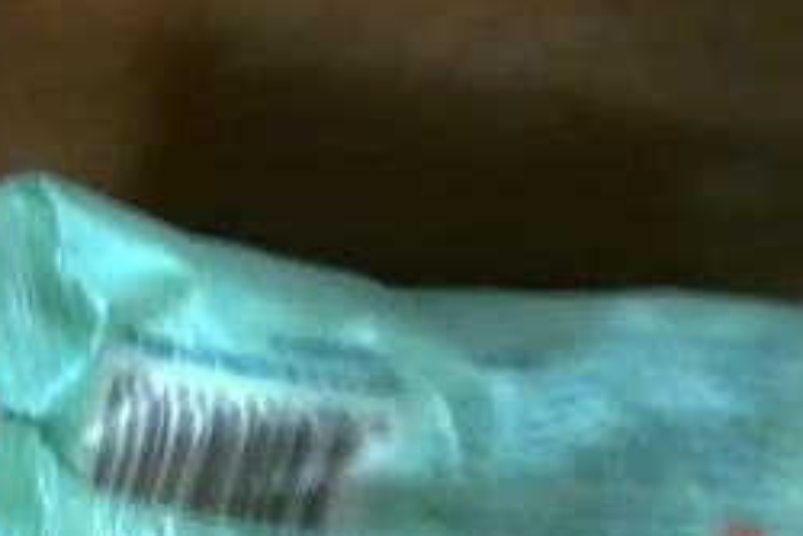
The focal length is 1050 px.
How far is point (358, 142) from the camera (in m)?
0.117
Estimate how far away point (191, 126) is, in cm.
11.4
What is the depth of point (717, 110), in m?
0.123
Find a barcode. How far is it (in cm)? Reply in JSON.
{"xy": [207, 450], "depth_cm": 9.8}
